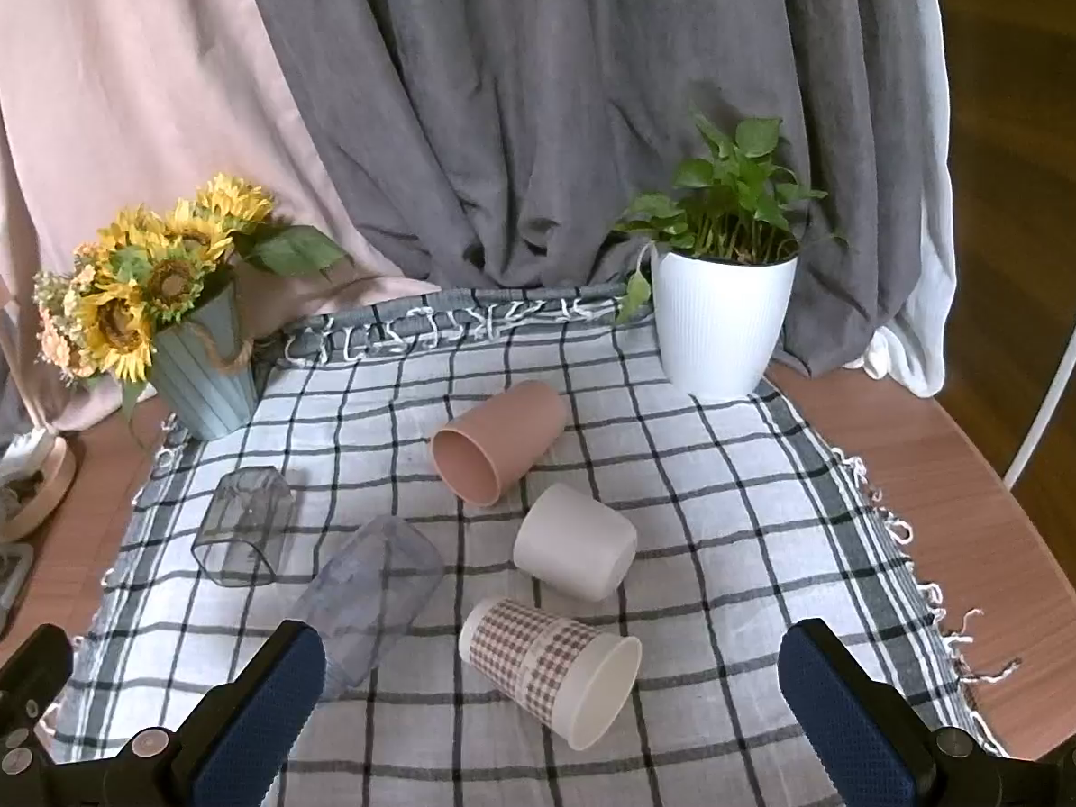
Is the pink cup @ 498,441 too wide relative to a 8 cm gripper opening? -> No
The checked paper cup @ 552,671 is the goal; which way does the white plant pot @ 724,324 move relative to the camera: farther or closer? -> Closer
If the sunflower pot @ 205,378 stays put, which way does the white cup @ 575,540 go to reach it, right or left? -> Left
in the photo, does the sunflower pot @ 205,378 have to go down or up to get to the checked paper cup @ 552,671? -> Down
